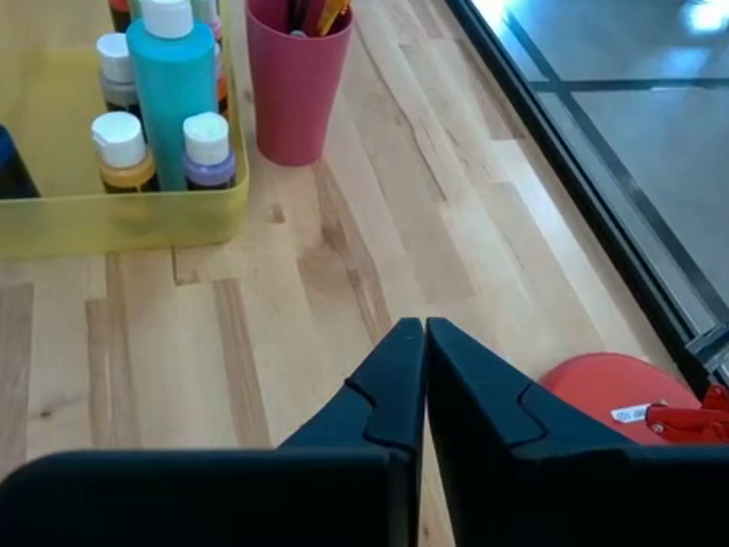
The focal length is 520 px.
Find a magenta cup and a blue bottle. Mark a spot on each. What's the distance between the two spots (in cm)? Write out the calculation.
Magenta cup: at (297, 62), depth ≈ 36.0 cm
Blue bottle: at (169, 37), depth ≈ 29.5 cm
Offset in the image plane ≈ 6.3 cm
Depth offset = 36.0 - 29.5 = 6.5 cm
Total distance = √(offset in the image plane² + depth offset²) = √(6.3² + 6.5²) = 9.1 cm
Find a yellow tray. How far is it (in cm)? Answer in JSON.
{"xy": [27, 67], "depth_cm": 45.1}
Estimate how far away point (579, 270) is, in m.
0.45
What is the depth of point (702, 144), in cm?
211.7
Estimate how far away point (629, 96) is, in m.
2.21
